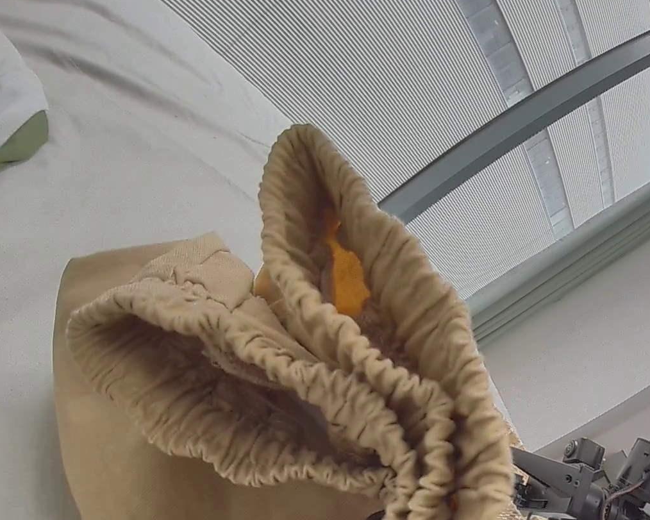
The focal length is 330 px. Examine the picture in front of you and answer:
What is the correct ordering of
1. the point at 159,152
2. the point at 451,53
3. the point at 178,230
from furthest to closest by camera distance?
1. the point at 451,53
2. the point at 159,152
3. the point at 178,230

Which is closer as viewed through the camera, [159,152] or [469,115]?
[159,152]

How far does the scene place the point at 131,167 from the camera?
336 mm

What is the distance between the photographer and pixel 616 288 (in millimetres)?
1473

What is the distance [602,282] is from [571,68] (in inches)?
48.59

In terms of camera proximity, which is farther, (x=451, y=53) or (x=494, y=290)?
(x=494, y=290)

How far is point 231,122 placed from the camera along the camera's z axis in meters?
0.624

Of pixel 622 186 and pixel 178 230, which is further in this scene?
pixel 622 186

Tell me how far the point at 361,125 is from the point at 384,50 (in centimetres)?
28.0

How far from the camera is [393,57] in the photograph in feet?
3.616

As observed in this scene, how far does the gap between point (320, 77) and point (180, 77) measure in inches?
25.98

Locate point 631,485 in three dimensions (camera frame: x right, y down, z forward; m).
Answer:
(0.286, 0.206, 0.178)

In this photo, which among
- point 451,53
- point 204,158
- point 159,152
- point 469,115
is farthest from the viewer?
point 469,115

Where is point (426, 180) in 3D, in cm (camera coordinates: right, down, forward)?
(40.7, -34.3, 135.9)

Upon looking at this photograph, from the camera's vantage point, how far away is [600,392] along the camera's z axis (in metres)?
1.286

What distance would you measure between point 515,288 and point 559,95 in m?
0.977

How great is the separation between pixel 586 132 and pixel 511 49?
0.534 m

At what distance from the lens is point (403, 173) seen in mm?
1401

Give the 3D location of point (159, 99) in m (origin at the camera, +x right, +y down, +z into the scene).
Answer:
(-0.240, -0.231, 0.460)

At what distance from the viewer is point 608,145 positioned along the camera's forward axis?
4.096 feet

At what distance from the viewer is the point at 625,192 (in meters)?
1.407

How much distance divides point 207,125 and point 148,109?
11.9 cm

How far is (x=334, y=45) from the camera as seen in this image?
1.059 meters
